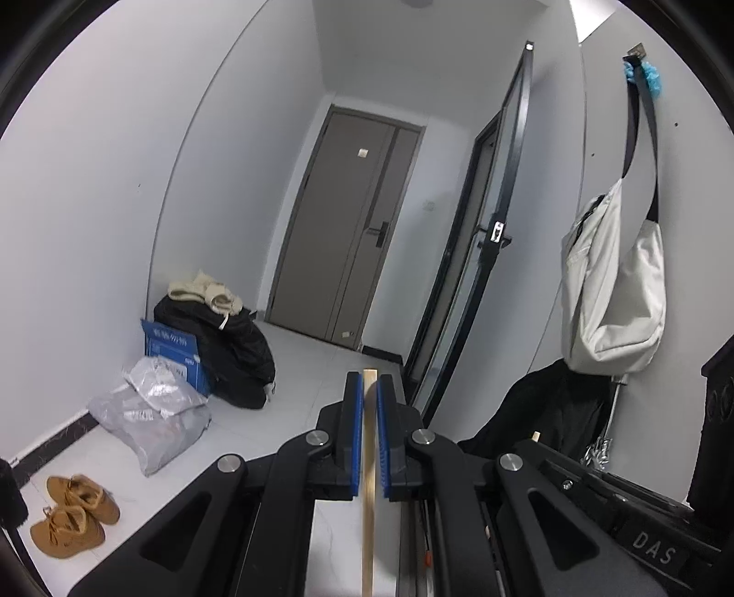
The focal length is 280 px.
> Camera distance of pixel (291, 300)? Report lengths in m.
2.37 metres
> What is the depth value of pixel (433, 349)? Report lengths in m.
1.68 metres
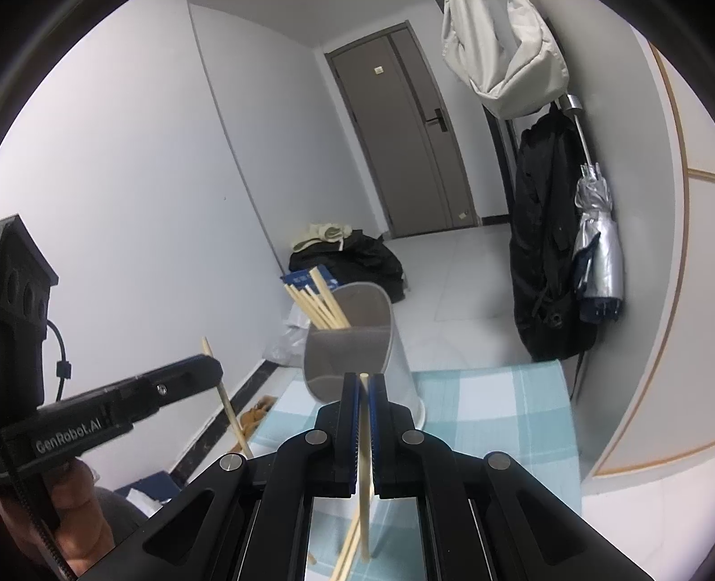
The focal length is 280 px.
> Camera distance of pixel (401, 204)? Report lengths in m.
2.50 metres
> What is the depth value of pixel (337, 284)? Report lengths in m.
1.39 metres
